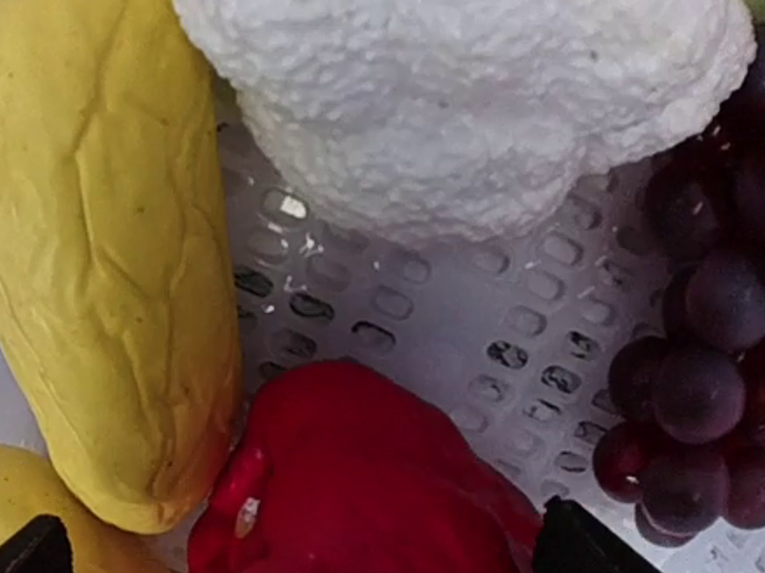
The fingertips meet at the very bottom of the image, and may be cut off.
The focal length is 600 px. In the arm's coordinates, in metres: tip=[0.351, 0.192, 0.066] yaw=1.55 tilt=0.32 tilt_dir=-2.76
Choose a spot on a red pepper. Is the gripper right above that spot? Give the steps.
Red pepper: at (357, 544)
Going straight down, the gripper lands at: (301, 552)
Offset right in the picture: about 0.010 m
Offset up in the picture: about 0.007 m
Picture right, in the arm's axes = (cos(yaw), sin(yaw)) = (cos(1.55), sin(1.55)) = (0.021, 1.000)
Picture up, in the arm's axes = (-sin(yaw), cos(yaw)) = (-1.000, 0.021)
Move = offset right * picture right + offset up * picture up = 0.010 * (0.021, 1.000) + 0.007 * (-1.000, 0.021) = (-0.007, 0.010) m
Target = tip + move = (0.351, 0.192) + (-0.007, 0.010) = (0.344, 0.202) m
Distance to move = sqrt((-0.007)^2 + 0.010^2) = 0.012 m
Lined up (within 0.02 m)? 0.012 < 0.02, so yes
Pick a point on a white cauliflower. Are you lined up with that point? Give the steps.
White cauliflower: at (454, 23)
Going straight down, the gripper lands at: (301, 552)
Offset right in the picture: about 0.019 m
Offset up in the picture: about 0.079 m
Picture right, in the arm's axes = (cos(yaw), sin(yaw)) = (cos(1.55), sin(1.55)) = (0.021, 1.000)
Picture up, in the arm's axes = (-sin(yaw), cos(yaw)) = (-1.000, 0.021)
Move = offset right * picture right + offset up * picture up = 0.019 * (0.021, 1.000) + 0.079 * (-1.000, 0.021) = (-0.079, 0.021) m
Target = tip + move = (0.351, 0.192) + (-0.079, 0.021) = (0.272, 0.213) m
Distance to move = sqrt((-0.079)^2 + 0.021^2) = 0.082 m
Lined up (within 0.02 m)? 0.082 >= 0.02, so no
